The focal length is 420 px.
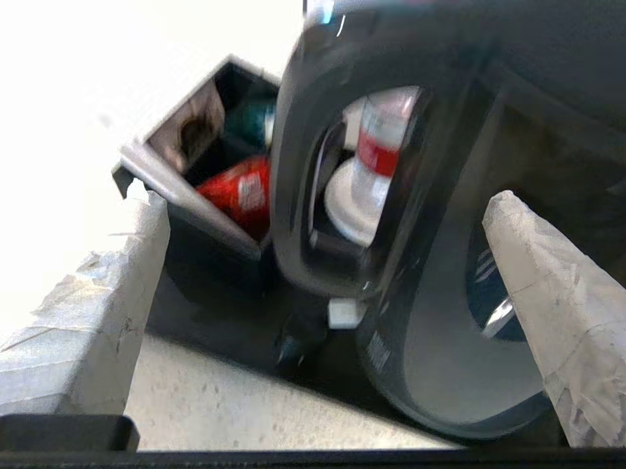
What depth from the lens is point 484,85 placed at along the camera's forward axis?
12.2cm

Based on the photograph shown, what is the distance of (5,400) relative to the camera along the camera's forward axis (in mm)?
60

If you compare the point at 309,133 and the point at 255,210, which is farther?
the point at 255,210

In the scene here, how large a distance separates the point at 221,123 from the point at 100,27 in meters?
0.327

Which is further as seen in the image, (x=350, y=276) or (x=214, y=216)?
(x=214, y=216)

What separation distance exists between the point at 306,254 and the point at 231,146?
181 millimetres

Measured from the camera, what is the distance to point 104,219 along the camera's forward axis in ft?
1.174

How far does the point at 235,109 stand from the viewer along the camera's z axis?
0.383 metres

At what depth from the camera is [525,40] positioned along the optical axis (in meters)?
0.116

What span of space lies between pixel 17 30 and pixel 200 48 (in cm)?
25.5

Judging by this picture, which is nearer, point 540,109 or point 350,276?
point 540,109

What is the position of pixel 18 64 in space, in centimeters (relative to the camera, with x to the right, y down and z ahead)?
(-36.1, -20.8, 49.2)

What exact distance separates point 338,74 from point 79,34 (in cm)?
56.4

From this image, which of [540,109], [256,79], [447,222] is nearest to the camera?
[540,109]

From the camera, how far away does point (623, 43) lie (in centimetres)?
11.2

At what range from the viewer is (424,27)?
0.121 m

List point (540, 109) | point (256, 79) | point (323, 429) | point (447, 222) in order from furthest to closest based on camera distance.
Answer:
point (256, 79) → point (323, 429) → point (447, 222) → point (540, 109)

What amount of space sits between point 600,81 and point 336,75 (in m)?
0.071

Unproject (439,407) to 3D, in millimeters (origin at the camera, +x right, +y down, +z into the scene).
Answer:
(76, 105, 256)

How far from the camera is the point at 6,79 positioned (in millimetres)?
472

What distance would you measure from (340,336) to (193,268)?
134 millimetres

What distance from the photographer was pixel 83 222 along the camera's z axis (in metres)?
0.354

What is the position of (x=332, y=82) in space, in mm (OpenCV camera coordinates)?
(6, -47, 131)
